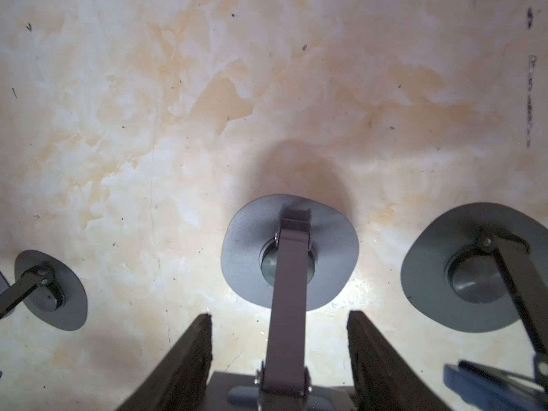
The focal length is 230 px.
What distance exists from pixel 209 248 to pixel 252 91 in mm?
111

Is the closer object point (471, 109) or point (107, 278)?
point (471, 109)

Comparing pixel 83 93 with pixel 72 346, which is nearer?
pixel 83 93

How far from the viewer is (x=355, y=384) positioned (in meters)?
0.088

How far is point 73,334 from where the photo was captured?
251mm

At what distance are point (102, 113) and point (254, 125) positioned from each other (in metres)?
0.112

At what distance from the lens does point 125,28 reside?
14.5 cm

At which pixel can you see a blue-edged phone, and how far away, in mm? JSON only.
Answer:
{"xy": [473, 384], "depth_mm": 97}

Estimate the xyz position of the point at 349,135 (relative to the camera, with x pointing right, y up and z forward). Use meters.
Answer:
(0.046, 0.039, 0.135)

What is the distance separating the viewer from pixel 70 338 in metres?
0.254

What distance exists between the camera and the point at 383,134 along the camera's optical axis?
13.1cm

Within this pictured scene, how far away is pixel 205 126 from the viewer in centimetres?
15.3

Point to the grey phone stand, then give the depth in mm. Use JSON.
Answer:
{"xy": [249, 249], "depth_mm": 150}

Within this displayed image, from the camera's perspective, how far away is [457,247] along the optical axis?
14.0cm

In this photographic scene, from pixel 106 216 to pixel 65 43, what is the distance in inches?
4.58

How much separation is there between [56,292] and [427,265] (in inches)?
12.64

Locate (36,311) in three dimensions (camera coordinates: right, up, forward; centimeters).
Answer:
(-24.8, -10.4, 25.1)

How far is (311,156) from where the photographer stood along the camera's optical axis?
144 millimetres

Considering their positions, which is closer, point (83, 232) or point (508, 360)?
point (508, 360)
